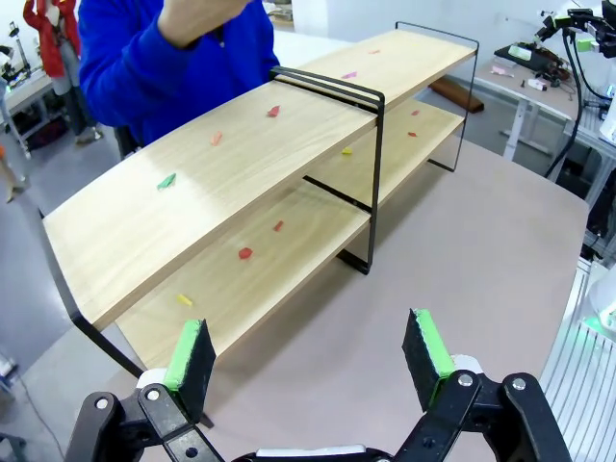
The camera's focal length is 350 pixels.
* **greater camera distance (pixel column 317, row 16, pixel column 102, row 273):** pixel column 317, row 16
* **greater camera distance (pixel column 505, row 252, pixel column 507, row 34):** pixel column 507, row 34
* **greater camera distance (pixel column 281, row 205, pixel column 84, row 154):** pixel column 84, row 154
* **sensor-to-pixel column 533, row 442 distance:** 62 mm
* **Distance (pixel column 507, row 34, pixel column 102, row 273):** 3654 mm
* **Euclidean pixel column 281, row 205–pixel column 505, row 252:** 491 mm
